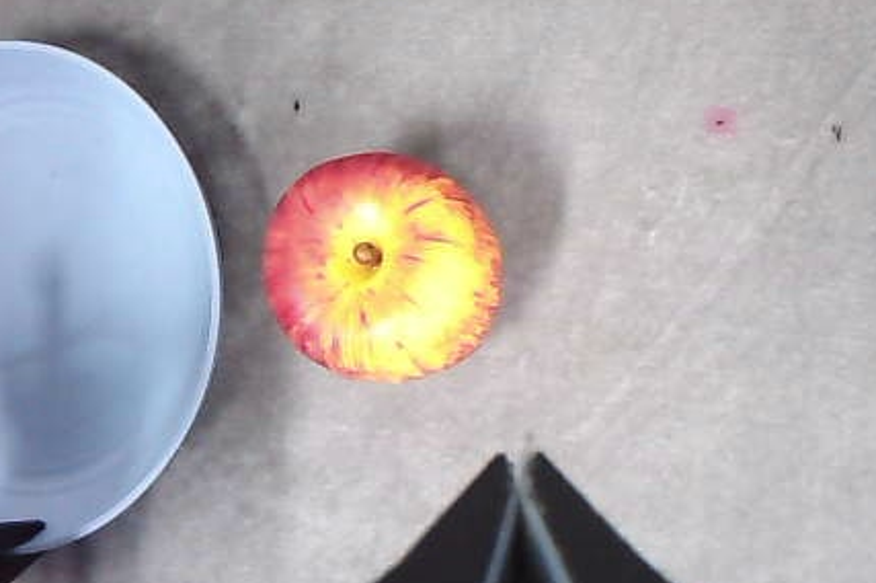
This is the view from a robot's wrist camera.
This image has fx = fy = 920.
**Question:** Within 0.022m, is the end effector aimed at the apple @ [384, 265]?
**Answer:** nope

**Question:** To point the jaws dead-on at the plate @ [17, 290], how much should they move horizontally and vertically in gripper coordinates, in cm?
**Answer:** left: 21, down: 7

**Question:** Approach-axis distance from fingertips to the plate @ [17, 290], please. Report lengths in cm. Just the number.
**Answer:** 26

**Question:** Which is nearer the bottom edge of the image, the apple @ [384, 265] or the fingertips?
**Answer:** the fingertips

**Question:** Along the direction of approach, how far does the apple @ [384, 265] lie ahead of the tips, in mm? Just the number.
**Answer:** 153

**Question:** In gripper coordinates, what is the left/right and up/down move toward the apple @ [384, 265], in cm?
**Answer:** left: 4, down: 2

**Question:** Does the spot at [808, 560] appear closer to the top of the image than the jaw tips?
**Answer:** nope

